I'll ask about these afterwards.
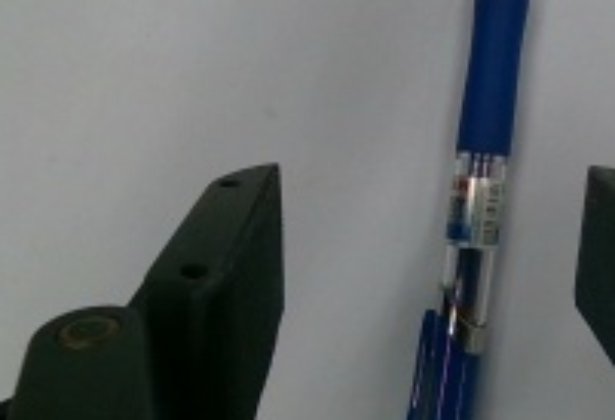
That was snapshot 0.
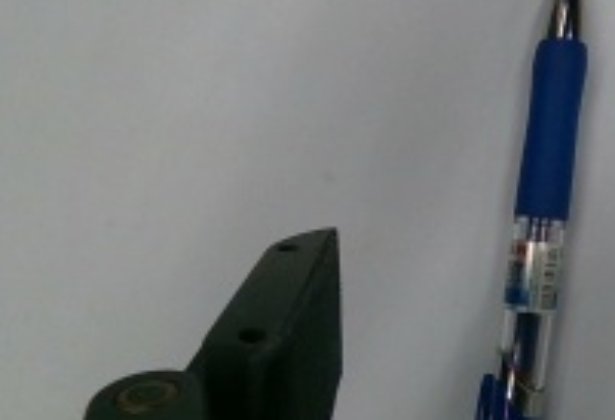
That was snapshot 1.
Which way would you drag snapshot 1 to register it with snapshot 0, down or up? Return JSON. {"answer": "up"}
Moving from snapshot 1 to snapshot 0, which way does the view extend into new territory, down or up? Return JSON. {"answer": "down"}
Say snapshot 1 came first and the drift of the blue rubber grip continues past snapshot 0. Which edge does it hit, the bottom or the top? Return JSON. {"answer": "the top"}
